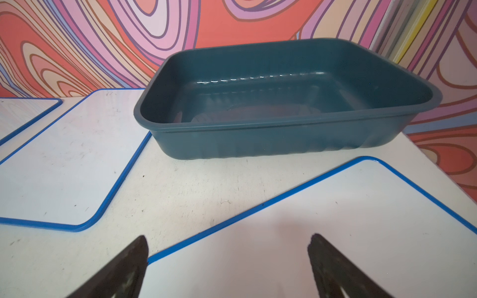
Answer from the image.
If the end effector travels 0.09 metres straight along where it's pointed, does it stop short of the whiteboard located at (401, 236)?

Nope

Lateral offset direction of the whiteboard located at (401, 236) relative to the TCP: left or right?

Right

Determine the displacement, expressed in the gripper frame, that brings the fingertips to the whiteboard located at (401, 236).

Right: 0.160 metres, then down: 0.051 metres, then forward: 0.045 metres

